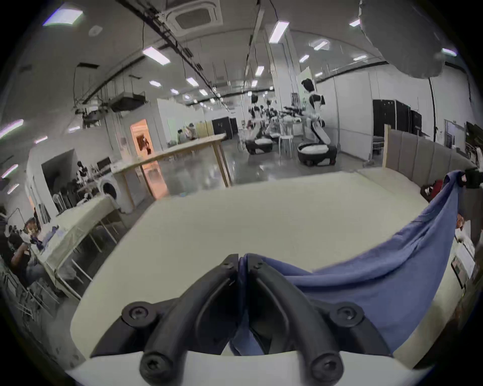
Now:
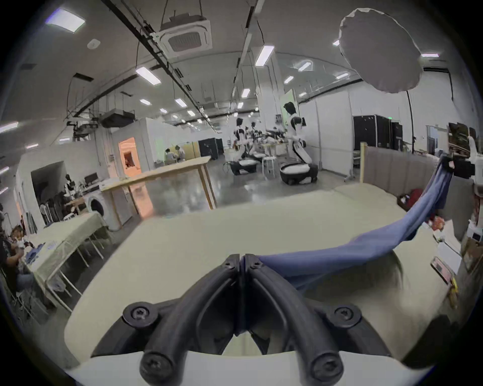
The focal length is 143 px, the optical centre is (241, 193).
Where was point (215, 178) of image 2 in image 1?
[230, 158]
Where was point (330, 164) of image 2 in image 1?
[349, 148]
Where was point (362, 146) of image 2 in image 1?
[385, 128]
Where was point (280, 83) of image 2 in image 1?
[295, 61]
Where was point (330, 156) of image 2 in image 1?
[349, 139]
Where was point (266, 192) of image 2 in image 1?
[283, 172]
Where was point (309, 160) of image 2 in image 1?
[328, 141]
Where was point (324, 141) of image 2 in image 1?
[343, 122]
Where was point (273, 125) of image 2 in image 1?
[290, 103]
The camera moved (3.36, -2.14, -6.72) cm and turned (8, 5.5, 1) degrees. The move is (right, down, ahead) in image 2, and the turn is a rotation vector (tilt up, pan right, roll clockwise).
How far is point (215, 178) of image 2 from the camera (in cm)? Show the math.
Match in image 1: (230, 158)
Lens distortion: small
Without the rotation = (230, 158) rotated by (-8, -5.5, -1) degrees = (216, 179)
Parallax in x = 216 − 215 = 1 px, too small to triangulate
Depth ≈ 397.9 cm
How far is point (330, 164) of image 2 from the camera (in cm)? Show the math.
Match in image 1: (349, 148)
Lens distortion: too large to triangulate
Depth ≈ 281.3 cm
